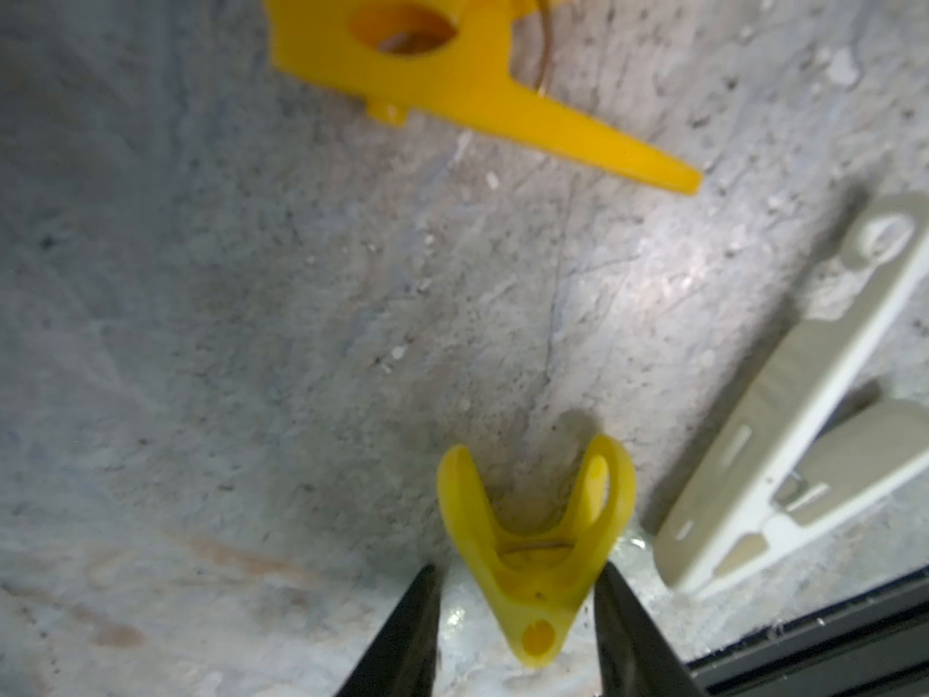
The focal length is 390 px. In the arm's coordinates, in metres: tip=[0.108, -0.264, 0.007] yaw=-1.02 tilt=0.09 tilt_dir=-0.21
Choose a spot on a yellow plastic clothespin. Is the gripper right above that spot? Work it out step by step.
Yellow plastic clothespin: pixel (534, 544)
Spot straight below the gripper: (517, 577)
Gap right in the picture ~ 0.003 m
Gap up in the picture ~ 0.013 m
Picture right, in the arm's axes = (cos(yaw), sin(yaw)) = (cos(-1.02), sin(-1.02)) = (0.523, -0.852)
Picture up, in the arm's axes = (-sin(yaw), cos(yaw)) = (0.852, 0.523)
Move = gap right * picture right + gap up * picture up = 0.003 * (0.523, -0.852) + 0.013 * (0.852, 0.523) = (0.013, 0.004) m
New position = tip + move = (0.108, -0.264) + (0.013, 0.004) = (0.121, -0.260) m
Length of the move = sqrt(0.013**2 + 0.004**2) = 0.014 m
Lined up (within 0.02 m)? 0.014 < 0.02, so yes
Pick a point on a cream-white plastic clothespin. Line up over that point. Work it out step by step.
Cream-white plastic clothespin: pixel (813, 422)
Spot straight below the gripper: (517, 577)
Gap right in the picture ~ 0.051 m
Gap up in the picture ~ 0.047 m
Picture right, in the arm's axes = (cos(yaw), sin(yaw)) = (cos(-1.02), sin(-1.02)) = (0.523, -0.852)
Picture up, in the arm's axes = (-sin(yaw), cos(yaw)) = (0.852, 0.523)
Move = gap right * picture right + gap up * picture up = 0.051 * (0.523, -0.852) + 0.047 * (0.852, 0.523) = (0.067, -0.019) m
New position = tip + move = (0.108, -0.264) + (0.067, -0.019) = (0.175, -0.283) m
Length of the move = sqrt(0.067**2 + (-0.019)**2) = 0.070 m
Lined up before moving (within 0.02 m)? 0.070 >= 0.02, so no
